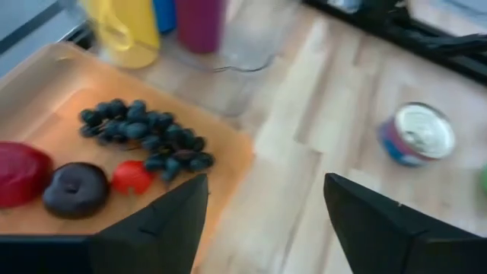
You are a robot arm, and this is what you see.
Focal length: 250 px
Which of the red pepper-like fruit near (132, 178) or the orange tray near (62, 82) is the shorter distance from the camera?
The red pepper-like fruit
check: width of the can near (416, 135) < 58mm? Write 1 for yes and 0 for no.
0
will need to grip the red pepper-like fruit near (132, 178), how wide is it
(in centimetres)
About 3.5cm
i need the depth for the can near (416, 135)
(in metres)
About 0.321m
